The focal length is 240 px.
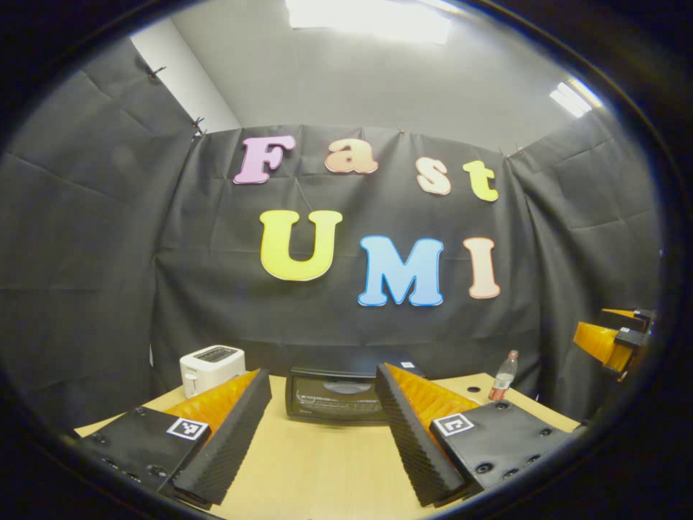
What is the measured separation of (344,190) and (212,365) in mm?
924

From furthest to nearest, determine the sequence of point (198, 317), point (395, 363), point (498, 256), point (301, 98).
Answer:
1. point (301, 98)
2. point (498, 256)
3. point (198, 317)
4. point (395, 363)

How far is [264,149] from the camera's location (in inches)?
40.33

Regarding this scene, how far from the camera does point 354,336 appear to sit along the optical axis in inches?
34.17

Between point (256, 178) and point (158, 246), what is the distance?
604mm

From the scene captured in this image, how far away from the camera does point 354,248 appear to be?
95.1cm

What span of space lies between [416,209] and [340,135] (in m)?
0.60

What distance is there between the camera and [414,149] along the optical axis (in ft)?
3.54

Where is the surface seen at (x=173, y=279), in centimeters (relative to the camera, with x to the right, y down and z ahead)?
(-76.3, 9.7, 81.1)

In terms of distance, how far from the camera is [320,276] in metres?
0.91

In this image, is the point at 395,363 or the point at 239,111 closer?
the point at 395,363

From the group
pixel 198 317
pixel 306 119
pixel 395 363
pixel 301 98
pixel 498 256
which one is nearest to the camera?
pixel 395 363

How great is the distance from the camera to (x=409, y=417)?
3.09 inches

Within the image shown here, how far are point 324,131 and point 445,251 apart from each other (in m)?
0.94

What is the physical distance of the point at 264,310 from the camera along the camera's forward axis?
86.1 cm

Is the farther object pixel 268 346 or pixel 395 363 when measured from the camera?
pixel 268 346

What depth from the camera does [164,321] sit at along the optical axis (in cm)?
76.5

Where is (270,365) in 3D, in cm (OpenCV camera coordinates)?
(-30.1, 49.1, 81.6)

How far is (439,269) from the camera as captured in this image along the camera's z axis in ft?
3.12

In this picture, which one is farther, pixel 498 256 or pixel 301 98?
pixel 301 98

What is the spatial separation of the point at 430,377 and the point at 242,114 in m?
2.99

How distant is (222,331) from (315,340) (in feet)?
1.31

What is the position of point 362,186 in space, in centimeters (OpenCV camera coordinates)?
(8.1, -38.0, 100.8)
